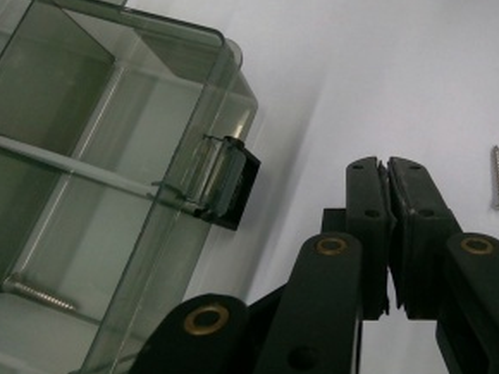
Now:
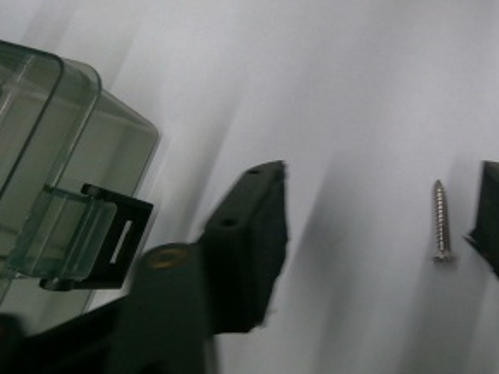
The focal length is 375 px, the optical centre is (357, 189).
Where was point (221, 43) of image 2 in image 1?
[306, 30]
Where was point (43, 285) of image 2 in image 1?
[199, 214]
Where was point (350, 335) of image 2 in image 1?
hidden
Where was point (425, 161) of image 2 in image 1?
[484, 129]
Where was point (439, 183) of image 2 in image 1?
[497, 147]
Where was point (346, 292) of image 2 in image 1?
hidden
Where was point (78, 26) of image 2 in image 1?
[177, 13]
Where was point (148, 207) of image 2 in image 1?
[258, 163]
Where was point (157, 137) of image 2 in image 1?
[256, 106]
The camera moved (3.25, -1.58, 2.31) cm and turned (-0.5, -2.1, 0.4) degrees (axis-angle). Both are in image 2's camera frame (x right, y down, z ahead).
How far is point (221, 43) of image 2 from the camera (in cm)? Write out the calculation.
Same point in image 1: (306, 30)
Lens distortion: small
Without the rotation = (306, 30) rotated by (0.5, 2.1, -0.4) degrees = (319, 27)
Parallax in x = 319 - 221 = 98 px
Pixels from centre = 319 - 357 = -38 px
Depth = (focal length · move right - pixels from centre · move ahead) / parallax = (375 · 3.25 - (-38) · 2.31) / 98 = (1218.75 - (-87.78)) / 98 = 1306.53 / 98 = 13.3 cm
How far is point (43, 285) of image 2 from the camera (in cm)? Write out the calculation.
Same point in image 1: (199, 214)
Lens distortion: small
Without the rotation = (199, 214) rotated by (0.5, 2.1, -0.4) degrees = (215, 211)
Parallax in x = 215 - 43 = 172 px
Pixels from centre = 215 - 357 = -142 px
Depth = (focal length · move right - pixels from centre · move ahead) / parallax = (375 · 3.25 - (-142) · 2.31) / 172 = (1218.75 - (-328.02)) / 172 = 1546.77 / 172 = 9.0 cm
